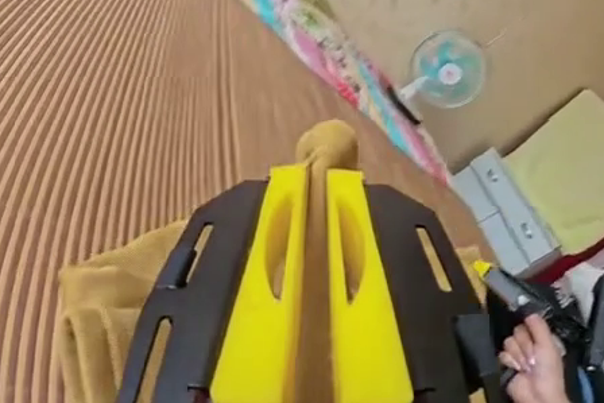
Q: Determine whether the fan is wider than 1 metre. Answer in JSON.
A: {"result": false}
Q: How far away does the fan sit from the point where this was shot (metres)? Answer in JSON.
A: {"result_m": 1.90}
